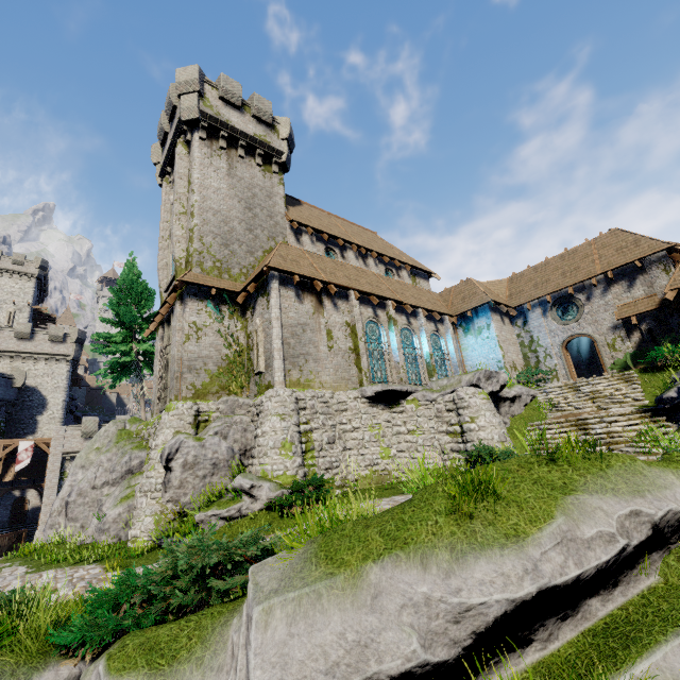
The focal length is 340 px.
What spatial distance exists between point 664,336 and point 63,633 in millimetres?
26017

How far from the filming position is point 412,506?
4.84 metres

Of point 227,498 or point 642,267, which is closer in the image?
point 227,498

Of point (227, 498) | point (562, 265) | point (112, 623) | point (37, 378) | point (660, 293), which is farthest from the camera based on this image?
point (37, 378)

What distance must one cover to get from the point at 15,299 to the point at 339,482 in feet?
201

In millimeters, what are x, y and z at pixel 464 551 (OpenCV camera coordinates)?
(1427, 2423, 3887)

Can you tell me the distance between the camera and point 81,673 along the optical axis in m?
5.24

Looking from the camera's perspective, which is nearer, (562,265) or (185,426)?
(185,426)

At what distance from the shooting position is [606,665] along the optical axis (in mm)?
3607

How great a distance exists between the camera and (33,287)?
51.9 meters

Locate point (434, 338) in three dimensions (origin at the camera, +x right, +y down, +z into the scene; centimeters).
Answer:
(650, -11, 2350)

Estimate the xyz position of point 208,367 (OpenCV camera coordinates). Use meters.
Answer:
(-6.22, 1.28, 16.12)

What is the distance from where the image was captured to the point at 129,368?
23.7 meters

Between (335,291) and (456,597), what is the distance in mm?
15149

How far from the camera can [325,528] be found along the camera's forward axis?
5555 millimetres

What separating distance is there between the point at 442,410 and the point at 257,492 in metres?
8.57

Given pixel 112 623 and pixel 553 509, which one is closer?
pixel 553 509

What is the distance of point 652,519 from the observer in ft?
13.6

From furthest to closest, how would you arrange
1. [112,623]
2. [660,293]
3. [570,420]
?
[660,293], [570,420], [112,623]

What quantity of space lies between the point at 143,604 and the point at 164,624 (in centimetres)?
90

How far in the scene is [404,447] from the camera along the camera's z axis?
15203 mm

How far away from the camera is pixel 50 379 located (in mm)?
40281

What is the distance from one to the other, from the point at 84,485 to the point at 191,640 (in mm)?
14587
